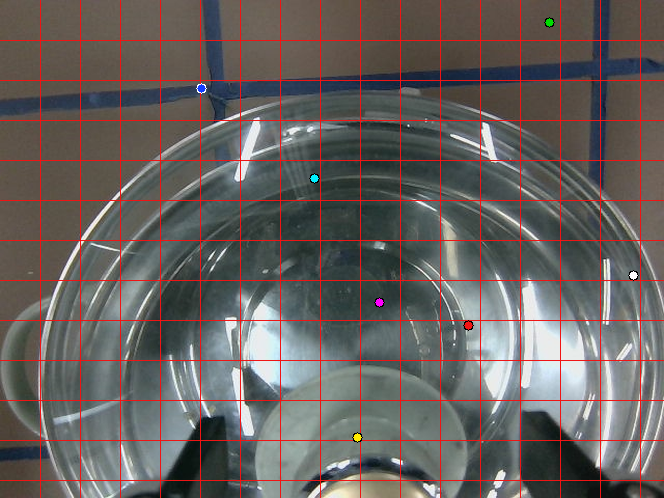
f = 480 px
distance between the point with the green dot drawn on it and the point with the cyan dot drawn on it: 20.6 centimetres
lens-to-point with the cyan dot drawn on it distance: 19.3 centimetres
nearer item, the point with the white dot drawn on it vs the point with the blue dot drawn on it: the point with the white dot drawn on it
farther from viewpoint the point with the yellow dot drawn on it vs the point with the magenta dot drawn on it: the point with the magenta dot drawn on it
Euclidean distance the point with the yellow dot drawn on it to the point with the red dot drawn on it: 14.5 centimetres
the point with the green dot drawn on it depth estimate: 29.5 centimetres
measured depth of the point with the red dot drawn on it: 26.9 centimetres
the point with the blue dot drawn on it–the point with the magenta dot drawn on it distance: 17.1 centimetres
